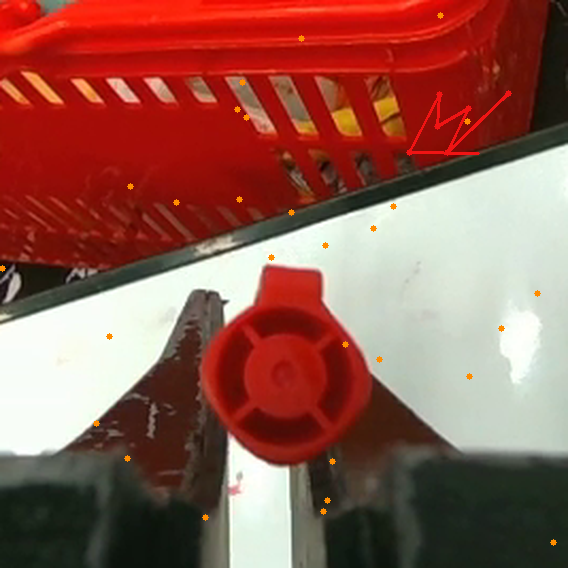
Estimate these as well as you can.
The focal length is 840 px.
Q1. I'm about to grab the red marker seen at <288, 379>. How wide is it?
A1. 0.014 m

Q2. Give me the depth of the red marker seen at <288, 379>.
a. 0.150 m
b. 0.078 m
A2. b. 0.078 m

